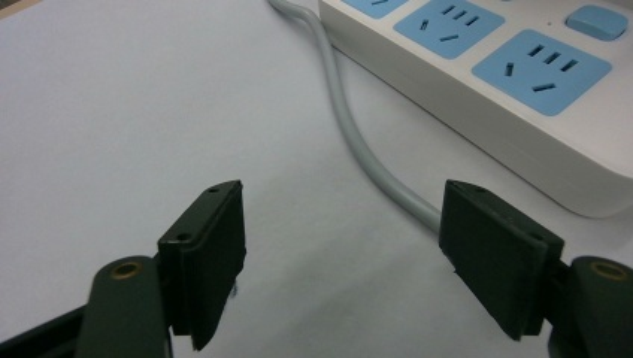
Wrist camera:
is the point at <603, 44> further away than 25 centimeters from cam No
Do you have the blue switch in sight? Yes
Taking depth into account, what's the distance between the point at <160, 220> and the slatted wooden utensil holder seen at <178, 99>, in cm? No slatted wooden utensil holder in this image
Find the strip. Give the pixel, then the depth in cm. <478, 82>, 12.0 centimeters
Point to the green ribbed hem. Not in this picture
